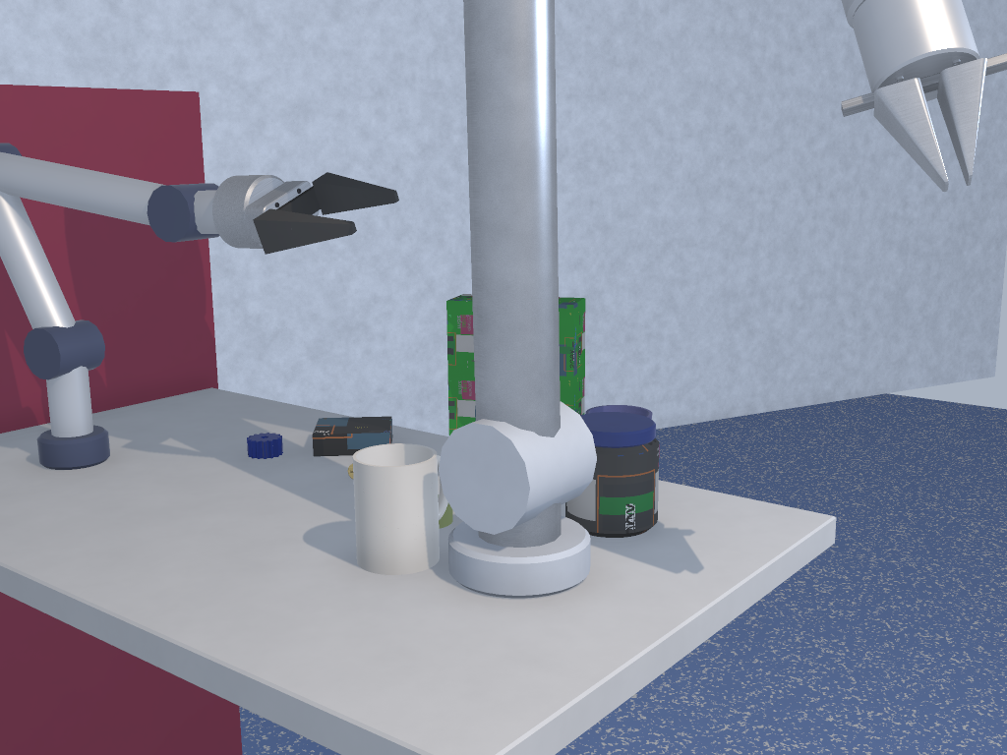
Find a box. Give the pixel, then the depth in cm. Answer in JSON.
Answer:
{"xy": [350, 435], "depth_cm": 127.6}

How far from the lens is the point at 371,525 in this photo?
3.023ft

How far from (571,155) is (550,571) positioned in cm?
361.7

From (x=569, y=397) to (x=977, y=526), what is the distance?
287.8cm

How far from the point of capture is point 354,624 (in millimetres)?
830

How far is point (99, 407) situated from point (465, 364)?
2.072ft

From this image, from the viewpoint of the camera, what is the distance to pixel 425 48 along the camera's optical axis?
396.1 centimetres

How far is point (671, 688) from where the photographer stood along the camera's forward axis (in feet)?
8.23

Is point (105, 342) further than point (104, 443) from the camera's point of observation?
Yes

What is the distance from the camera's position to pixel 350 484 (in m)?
1.17

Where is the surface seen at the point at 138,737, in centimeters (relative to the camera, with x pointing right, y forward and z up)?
(-54.6, 162.1, -53.9)

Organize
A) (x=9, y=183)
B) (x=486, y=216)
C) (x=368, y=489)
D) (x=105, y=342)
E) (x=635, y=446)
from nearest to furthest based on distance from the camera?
(x=486, y=216) < (x=368, y=489) < (x=635, y=446) < (x=9, y=183) < (x=105, y=342)

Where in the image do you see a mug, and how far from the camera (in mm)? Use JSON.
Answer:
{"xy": [397, 508], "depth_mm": 913}

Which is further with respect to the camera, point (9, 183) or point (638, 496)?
point (9, 183)

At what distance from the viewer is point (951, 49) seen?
65.8cm

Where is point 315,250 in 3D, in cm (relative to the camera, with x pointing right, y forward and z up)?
(-67.8, 390.7, 45.8)

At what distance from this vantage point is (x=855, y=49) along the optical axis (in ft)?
16.12

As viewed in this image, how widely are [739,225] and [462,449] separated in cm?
411.7

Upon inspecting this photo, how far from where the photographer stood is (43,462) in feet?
4.06
